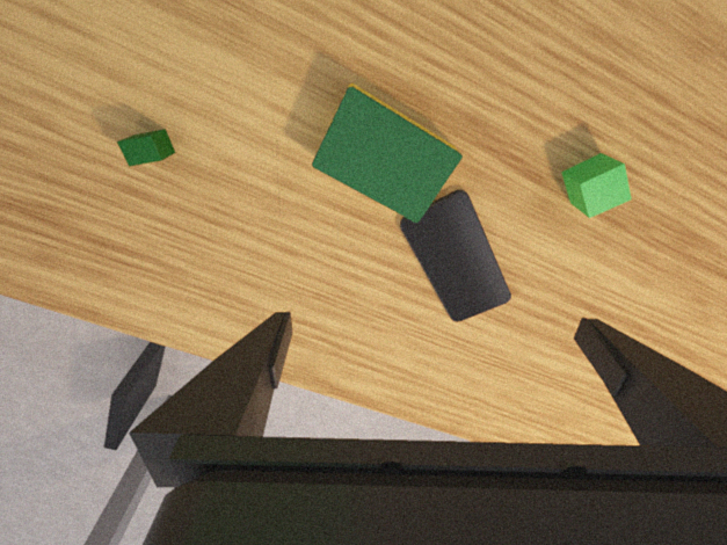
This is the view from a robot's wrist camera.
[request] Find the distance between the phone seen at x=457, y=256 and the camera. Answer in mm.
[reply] 392
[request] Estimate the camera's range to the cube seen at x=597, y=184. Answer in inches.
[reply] 12.7
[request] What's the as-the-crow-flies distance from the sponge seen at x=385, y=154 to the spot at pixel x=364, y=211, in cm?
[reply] 7.3
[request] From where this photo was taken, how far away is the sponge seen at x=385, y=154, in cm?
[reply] 31.5
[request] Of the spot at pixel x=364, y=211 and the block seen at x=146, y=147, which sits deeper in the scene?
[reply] spot at pixel x=364, y=211
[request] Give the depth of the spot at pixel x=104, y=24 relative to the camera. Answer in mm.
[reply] 294
